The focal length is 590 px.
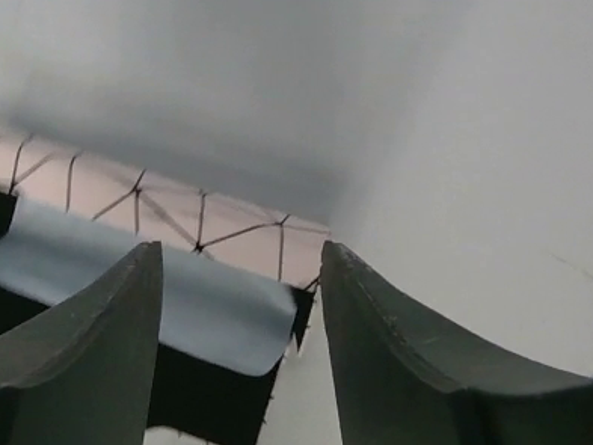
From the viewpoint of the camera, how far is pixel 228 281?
10.74 inches

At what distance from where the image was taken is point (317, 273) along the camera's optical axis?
0.813ft

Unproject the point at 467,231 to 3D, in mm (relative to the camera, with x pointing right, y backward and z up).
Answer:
(73, -263, -4)

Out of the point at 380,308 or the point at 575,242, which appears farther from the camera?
the point at 575,242

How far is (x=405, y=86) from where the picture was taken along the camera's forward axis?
253 mm

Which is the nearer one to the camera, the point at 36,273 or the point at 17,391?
the point at 17,391

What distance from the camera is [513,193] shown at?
10.19 inches

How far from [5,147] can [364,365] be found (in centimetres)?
20.1

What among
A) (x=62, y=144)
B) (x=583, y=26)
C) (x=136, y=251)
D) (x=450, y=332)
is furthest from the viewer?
(x=62, y=144)

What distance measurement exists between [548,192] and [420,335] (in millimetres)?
193

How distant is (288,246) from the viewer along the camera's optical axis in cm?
25.0

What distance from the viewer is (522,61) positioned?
0.248 m

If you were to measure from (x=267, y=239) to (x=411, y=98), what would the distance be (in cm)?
8.5

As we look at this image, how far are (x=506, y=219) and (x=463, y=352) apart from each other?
0.629 ft

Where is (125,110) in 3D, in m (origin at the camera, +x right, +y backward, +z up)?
(-0.078, -0.261, 0.051)

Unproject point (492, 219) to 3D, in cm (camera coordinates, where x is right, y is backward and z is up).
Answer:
(8.4, -26.1, 0.2)

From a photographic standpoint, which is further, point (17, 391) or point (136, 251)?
point (136, 251)

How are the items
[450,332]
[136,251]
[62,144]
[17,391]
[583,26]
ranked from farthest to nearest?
[62,144]
[583,26]
[136,251]
[450,332]
[17,391]

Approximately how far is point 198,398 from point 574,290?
174 millimetres

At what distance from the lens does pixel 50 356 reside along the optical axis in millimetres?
77

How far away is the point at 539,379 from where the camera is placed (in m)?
0.068

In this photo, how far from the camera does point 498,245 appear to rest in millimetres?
263

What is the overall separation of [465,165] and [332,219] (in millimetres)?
61
